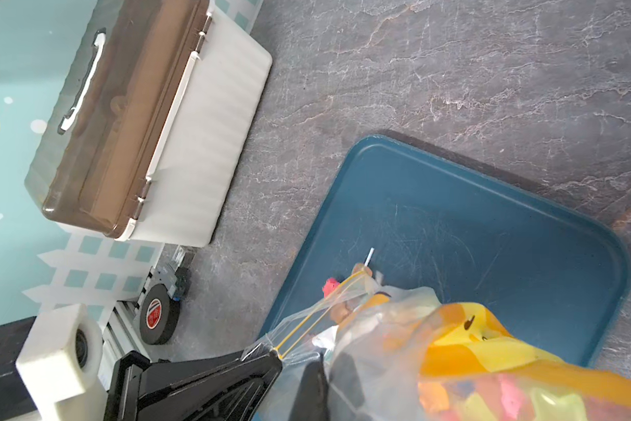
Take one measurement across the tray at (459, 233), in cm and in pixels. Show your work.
True size ≈ 27.9 cm
Edges: (310, 229), (602, 342)
Size in pixels = √((602 - 310)² + (342 - 229)²) = 313 px
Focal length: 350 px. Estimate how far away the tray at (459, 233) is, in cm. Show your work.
Distance from the camera = focal length × true size / size in pixels = 350 × 27.9 / 313 = 31.2 cm
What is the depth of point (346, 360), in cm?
9.0
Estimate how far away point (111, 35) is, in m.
0.414
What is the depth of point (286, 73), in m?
0.554
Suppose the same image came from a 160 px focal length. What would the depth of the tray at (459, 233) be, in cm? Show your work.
Distance from the camera = focal length × true size / size in pixels = 160 × 27.9 / 313 = 14.3 cm
